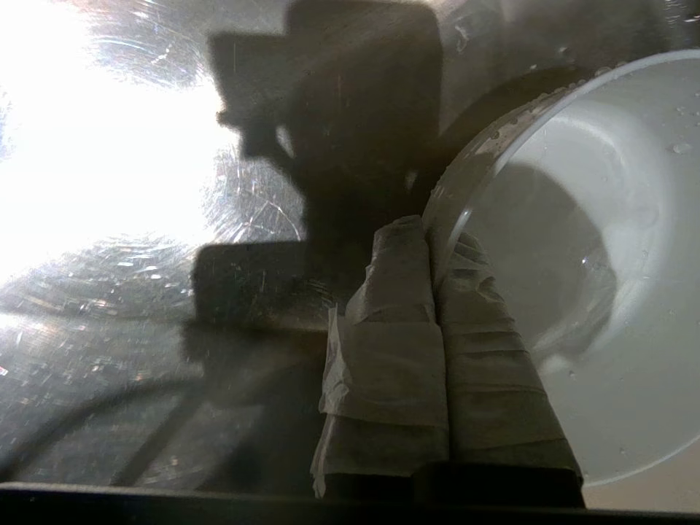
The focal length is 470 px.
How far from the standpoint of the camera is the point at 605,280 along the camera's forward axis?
182mm

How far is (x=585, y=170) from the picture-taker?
16.5cm

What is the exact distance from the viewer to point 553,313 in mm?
182

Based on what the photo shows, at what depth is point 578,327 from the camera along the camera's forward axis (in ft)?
0.606

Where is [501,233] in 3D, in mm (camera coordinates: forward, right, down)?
(170, 56, -11)

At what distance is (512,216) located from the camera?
16.9 cm

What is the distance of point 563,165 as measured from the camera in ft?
0.535

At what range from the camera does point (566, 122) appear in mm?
156

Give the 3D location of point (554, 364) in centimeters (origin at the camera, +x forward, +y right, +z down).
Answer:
(18.6, 8.3, 4.1)

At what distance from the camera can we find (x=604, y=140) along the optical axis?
0.160 metres

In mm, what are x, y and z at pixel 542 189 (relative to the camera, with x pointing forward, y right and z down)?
(166, 70, -27)

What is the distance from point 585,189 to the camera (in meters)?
0.168
